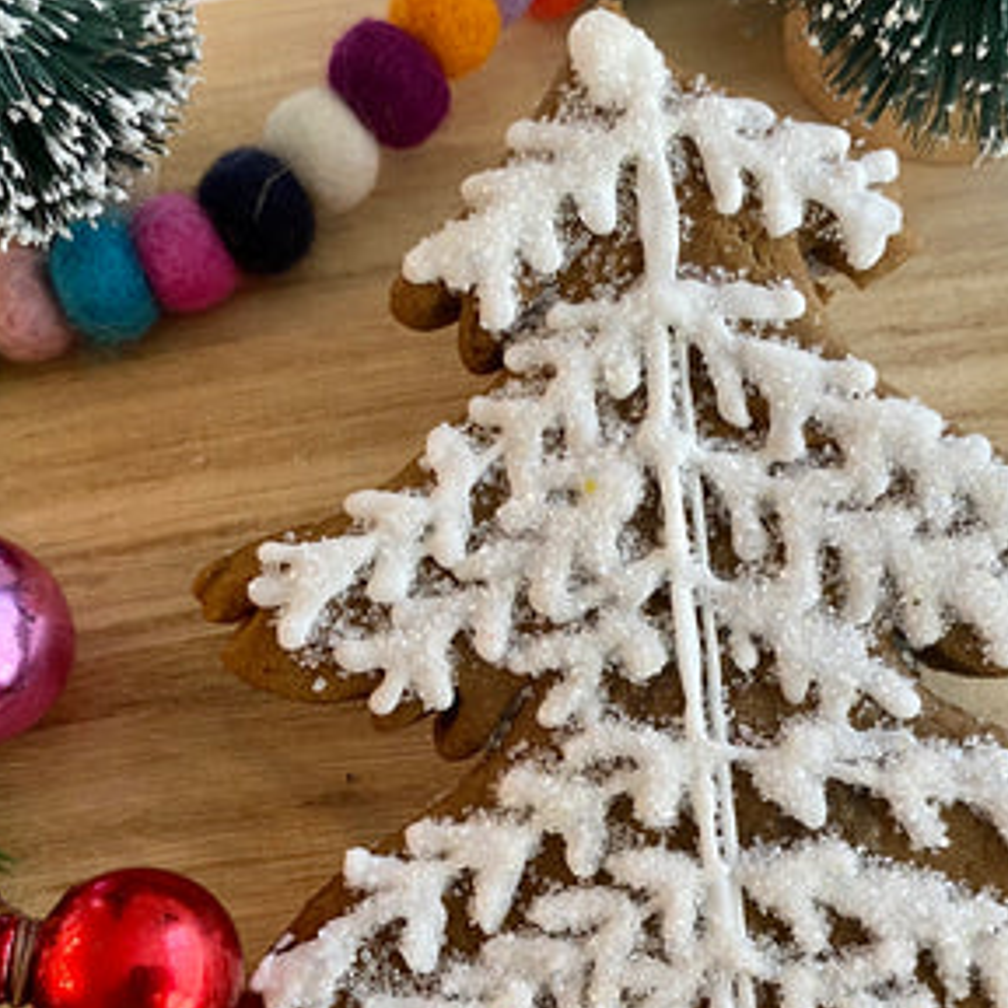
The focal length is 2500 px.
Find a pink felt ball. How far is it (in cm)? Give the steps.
Position in the image: (183, 253)
Edge pixels: (152, 197), (211, 306)
Size in the image = √((211 − 152)² + (306 − 197)²) = 124 px
Real size ≈ 1.3 cm
Distance = focal length × real size ÷ size in the image = 2500 × 1.3 ÷ 124 = 26.2 cm
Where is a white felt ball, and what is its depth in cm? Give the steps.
Position in the image: (323, 148)
Edge pixels: (288, 96), (362, 201)
Size in the image = √((362 − 288)² + (201 − 96)²) = 128 px
Real size ≈ 1.4 cm
Distance = focal length × real size ÷ size in the image = 2500 × 1.4 ÷ 128 = 27.3 cm
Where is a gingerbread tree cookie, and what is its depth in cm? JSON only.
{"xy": [684, 652], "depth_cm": 23.7}
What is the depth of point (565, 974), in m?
0.234
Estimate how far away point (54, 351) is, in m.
0.273
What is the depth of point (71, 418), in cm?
27.5
